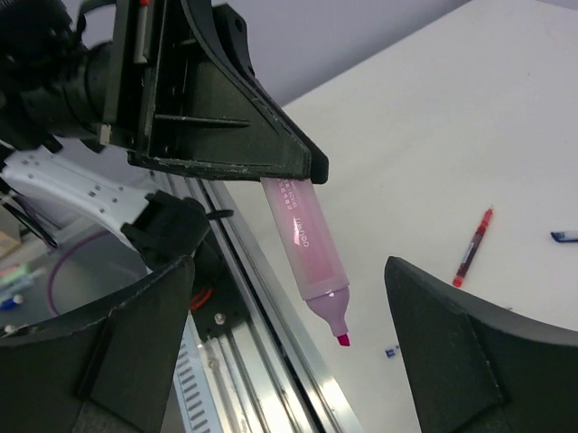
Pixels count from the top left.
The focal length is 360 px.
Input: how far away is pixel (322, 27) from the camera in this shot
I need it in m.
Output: 0.682 m
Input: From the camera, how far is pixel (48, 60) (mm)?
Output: 209 mm
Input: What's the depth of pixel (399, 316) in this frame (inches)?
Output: 5.1 in
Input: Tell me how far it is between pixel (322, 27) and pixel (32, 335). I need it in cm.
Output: 73.8 cm
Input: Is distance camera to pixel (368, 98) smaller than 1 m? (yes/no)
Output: Yes
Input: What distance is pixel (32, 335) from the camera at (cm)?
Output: 7.0 cm
